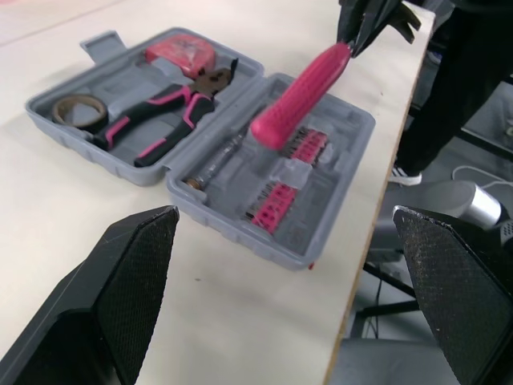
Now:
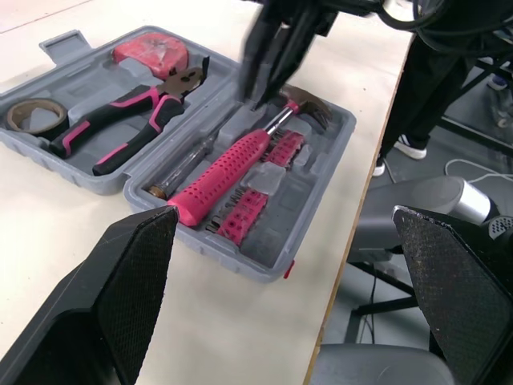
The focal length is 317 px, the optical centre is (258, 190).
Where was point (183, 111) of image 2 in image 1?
[214, 109]
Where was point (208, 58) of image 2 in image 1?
[236, 59]
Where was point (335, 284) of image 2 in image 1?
[359, 274]
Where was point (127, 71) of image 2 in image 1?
[159, 70]
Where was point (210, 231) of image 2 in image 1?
[245, 221]
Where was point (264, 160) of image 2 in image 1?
[290, 156]
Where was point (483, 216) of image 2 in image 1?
[494, 219]
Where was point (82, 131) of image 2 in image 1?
[124, 125]
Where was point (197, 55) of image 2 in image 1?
[223, 56]
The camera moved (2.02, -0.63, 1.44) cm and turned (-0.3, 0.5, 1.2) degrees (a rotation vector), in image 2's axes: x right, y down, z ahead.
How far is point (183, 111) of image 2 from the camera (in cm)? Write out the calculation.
Match in image 1: (214, 109)
Lens distortion: small
Corrected for the turn = (214, 109) rotated by (0.3, -0.5, -1.2) degrees = (209, 108)
Parallax in x = 209 - 183 = 26 px
Pixels from centre = 209 - 258 = -49 px
Depth = (focal length · move right - pixels from centre · move ahead) / parallax = (317 · 2.02 - (-49) · 1.44) / 26 = (640.34 - (-70.56)) / 26 = 710.9 / 26 = 27.3 cm
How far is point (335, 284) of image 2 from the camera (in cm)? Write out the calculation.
Match in image 1: (359, 274)
Lens distortion: small
Corrected for the turn = (359, 274) rotated by (0.3, -0.5, -1.2) degrees = (358, 270)
Parallax in x = 358 - 335 = 23 px
Pixels from centre = 358 - 258 = 100 px
Depth = (focal length · move right - pixels from centre · move ahead) / parallax = (317 · 2.02 - 100 · 1.44) / 23 = (640.34 - 144) / 23 = 496.34 / 23 = 21.6 cm
